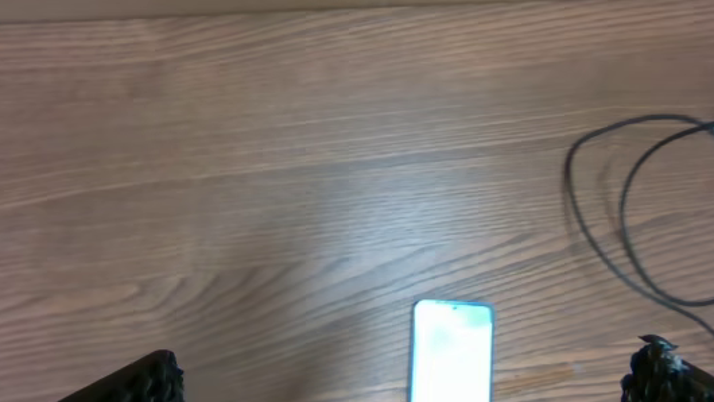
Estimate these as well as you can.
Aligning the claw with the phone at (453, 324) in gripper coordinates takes 0.056 m to the right and 0.196 m down.
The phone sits 0.409 m from the camera.
